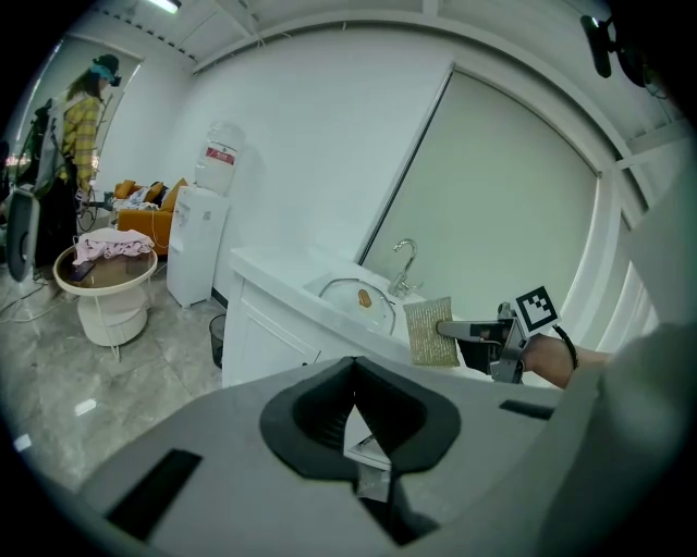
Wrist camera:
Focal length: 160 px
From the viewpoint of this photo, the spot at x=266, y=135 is 859 millimeters away.
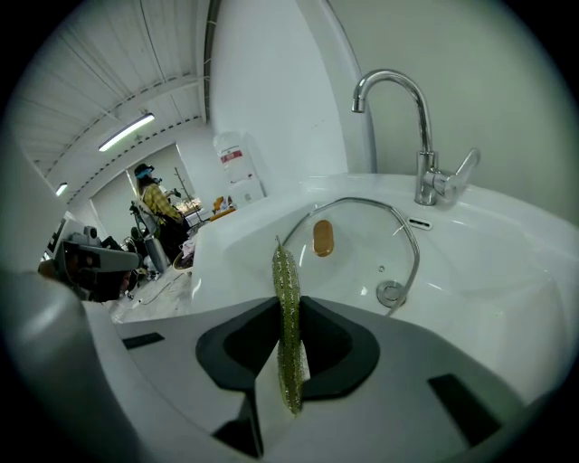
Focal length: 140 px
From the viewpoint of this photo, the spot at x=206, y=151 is 2887 millimeters away.
